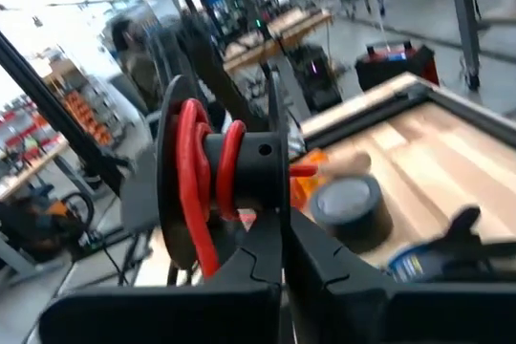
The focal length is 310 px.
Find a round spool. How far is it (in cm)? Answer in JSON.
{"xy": [350, 213], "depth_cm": 42.0}
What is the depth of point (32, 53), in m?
4.25
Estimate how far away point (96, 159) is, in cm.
71.7
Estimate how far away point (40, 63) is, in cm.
430.3
